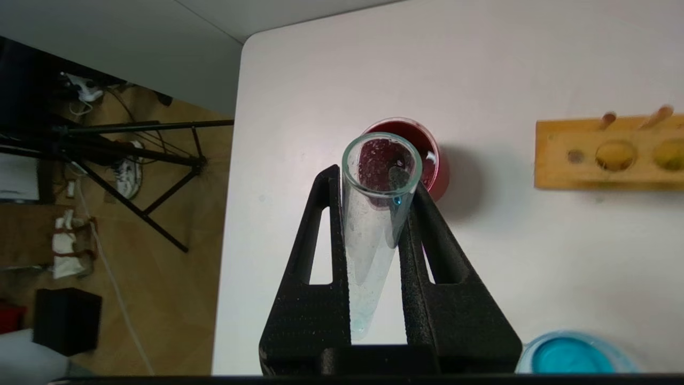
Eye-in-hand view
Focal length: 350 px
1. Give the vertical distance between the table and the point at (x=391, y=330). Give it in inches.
Relative to the table, the height of the point at (x=391, y=330) is 0.0in.
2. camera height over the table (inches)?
The lens's height over the table is 15.0in.
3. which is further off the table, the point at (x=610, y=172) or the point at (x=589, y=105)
Of the point at (x=610, y=172) and the point at (x=589, y=105), the point at (x=610, y=172) is higher.
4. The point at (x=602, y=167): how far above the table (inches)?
Measured up from the table, the point at (x=602, y=167) is at 3.3in.
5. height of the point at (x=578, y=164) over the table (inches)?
The point at (x=578, y=164) is 3.4in above the table.
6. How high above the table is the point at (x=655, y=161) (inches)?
The point at (x=655, y=161) is 3.3in above the table.
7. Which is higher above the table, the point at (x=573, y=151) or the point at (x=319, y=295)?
The one that's higher is the point at (x=319, y=295).
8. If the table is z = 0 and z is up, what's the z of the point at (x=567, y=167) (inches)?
Relative to the table, the height of the point at (x=567, y=167) is 3.4in.
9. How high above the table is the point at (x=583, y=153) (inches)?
Measured up from the table, the point at (x=583, y=153) is at 3.4in.
